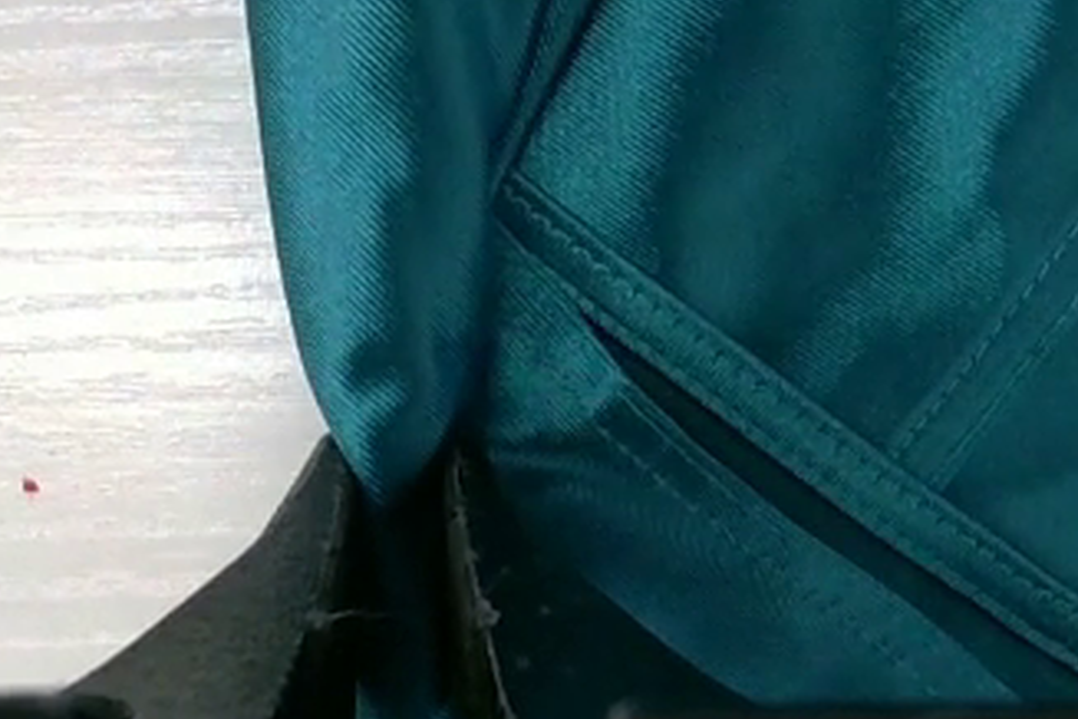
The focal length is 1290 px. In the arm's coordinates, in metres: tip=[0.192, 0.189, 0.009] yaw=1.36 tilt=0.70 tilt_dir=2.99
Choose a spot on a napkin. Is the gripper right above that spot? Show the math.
Napkin: pixel (852, 4)
Spot straight below the gripper: (399, 482)
Error right in the picture ≈ 0.050 m
Error up in the picture ≈ 0.054 m
Picture right, in the arm's axes = (cos(yaw), sin(yaw)) = (cos(1.36), sin(1.36)) = (0.209, 0.978)
Picture up, in the arm's axes = (-sin(yaw), cos(yaw)) = (-0.978, 0.209)
Move = error right × picture right + error up × picture up = 0.050 × (0.209, 0.978) + 0.054 × (-0.978, 0.209) = (-0.042, 0.060) m
New position = tip + move = (0.192, 0.189) + (-0.042, 0.060) = (0.150, 0.249) m
Distance to move = √((-0.042)² + 0.060²) = 0.073 m
Lined up (within 0.02 m)? 0.073 ≥ 0.02, so no
